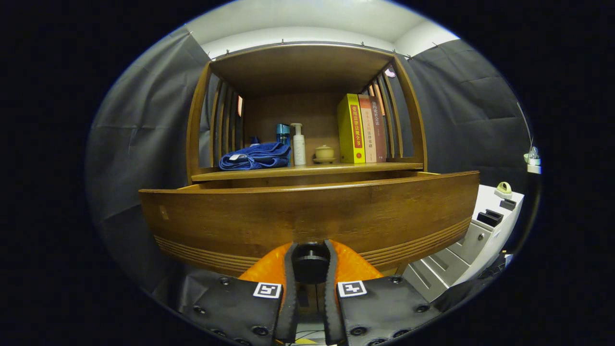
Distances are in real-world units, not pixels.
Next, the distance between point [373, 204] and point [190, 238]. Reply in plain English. I'd say 24 centimetres.
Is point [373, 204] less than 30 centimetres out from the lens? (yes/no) yes
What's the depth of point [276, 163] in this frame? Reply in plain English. Maybe 40 centimetres.
